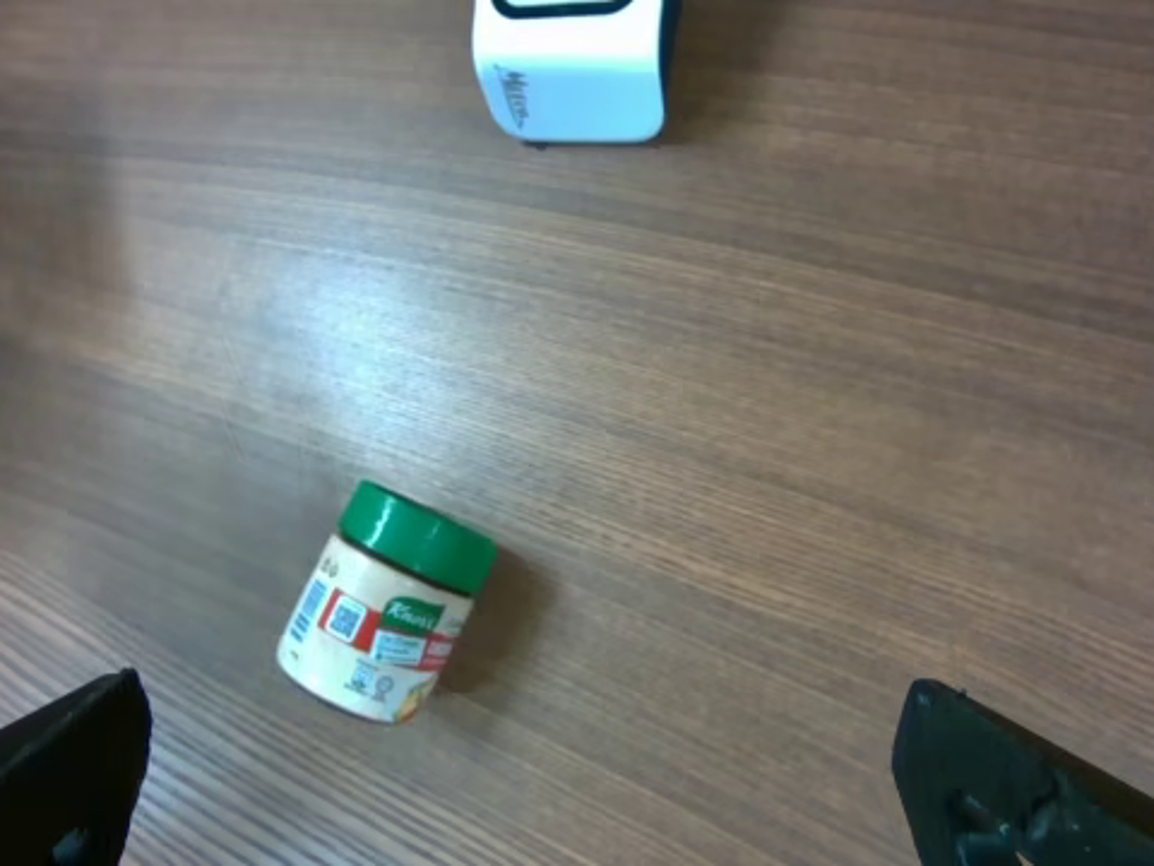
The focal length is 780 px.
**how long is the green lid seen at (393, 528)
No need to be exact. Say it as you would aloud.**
Six centimetres

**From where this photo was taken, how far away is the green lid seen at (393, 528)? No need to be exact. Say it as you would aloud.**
Thirty centimetres

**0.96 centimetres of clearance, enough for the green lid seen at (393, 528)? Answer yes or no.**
No

